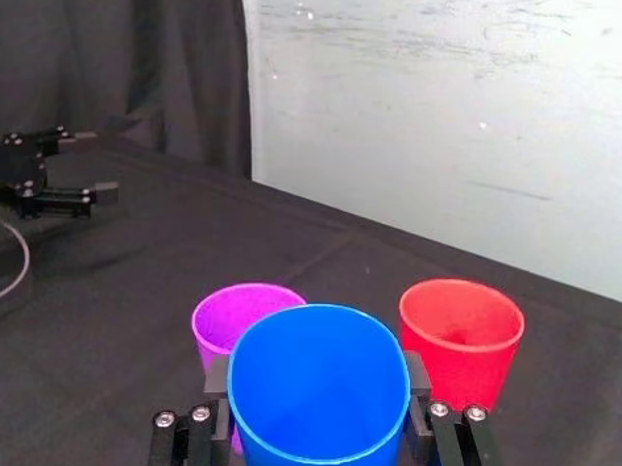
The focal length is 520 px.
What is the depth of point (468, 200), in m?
0.796
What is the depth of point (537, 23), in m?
0.655
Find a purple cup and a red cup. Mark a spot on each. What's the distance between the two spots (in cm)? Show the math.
Purple cup: pixel (229, 317), depth ~ 30.7 cm
Red cup: pixel (461, 333), depth ~ 31.6 cm
Gap in the image plane ~ 14.1 cm
Depth gap = 31.6 - 30.7 = 0.9 cm
Straight-line distance = sqrt(gap in the image plane**2 + depth gap**2) = sqrt(14.1**2 + 0.9**2) = 14.1 cm
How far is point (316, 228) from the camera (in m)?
0.553
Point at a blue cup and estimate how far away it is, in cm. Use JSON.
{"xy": [318, 398], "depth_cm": 18.9}
